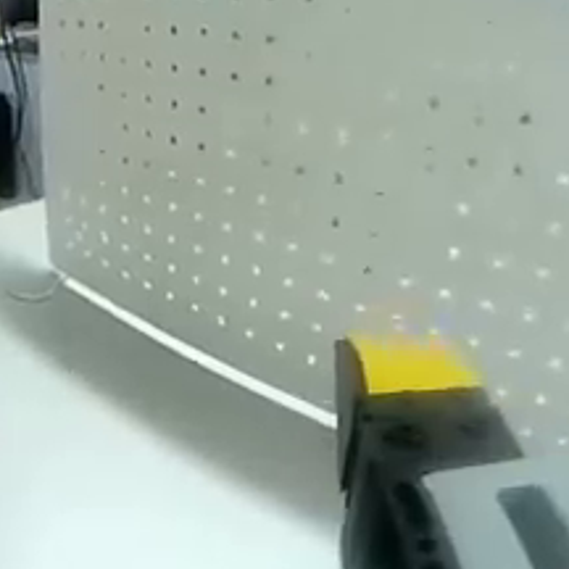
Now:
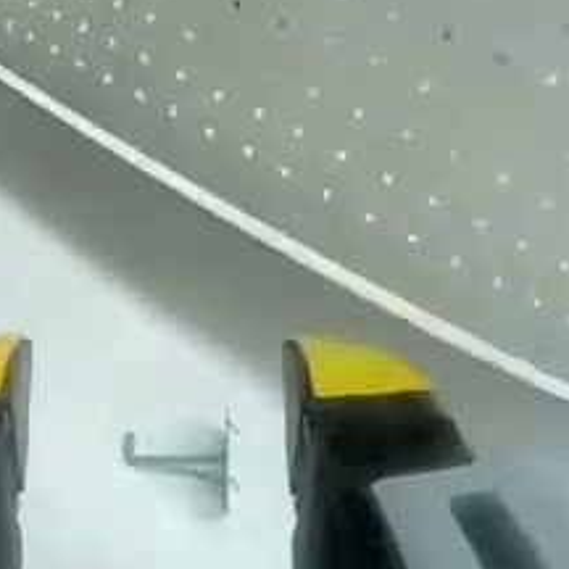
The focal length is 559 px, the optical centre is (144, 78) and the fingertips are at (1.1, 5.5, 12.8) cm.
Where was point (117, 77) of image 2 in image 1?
[232, 290]
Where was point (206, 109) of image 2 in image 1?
[314, 307]
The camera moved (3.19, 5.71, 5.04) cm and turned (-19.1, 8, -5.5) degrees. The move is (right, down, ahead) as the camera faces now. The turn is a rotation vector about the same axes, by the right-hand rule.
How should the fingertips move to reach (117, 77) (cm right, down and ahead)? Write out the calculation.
Same point in image 1: (232, 290)
Lens distortion: too large to triangulate
Estimated depth ≈ 34.7 cm
Right of the camera = (x - centre x) × depth / focal length = (117 - 144) × 34.7 / 559 = -1.7 cm
Down from the camera = (y - centre y) × depth / focal length = (77 - 78) × 34.7 / 559 = -0.1 cm
From the fingertips = (right, down, depth) - fingertips = (-1.7, -0.1, 34.7) - (1.1, 5.5, 12.8) = (-2.8, -5.6, 21.9) cm
Is that point where the fingertips would close? no
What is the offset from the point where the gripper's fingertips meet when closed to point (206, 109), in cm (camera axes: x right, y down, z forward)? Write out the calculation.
Same point in image 1: (314, 307)
Lens distortion: too large to triangulate
Estimated depth ≈ 30.8 cm
Right of the camera = (x - centre x) × depth / focal length = (206 - 144) × 30.8 / 559 = 3.4 cm
Down from the camera = (y - centre y) × depth / focal length = (109 - 78) × 30.8 / 559 = 1.7 cm
From the fingertips = (right, down, depth) - fingertips = (3.4, 1.7, 30.8) - (1.1, 5.5, 12.8) = (2.3, -3.8, 18.0) cm
Is that point where the fingertips would close? no
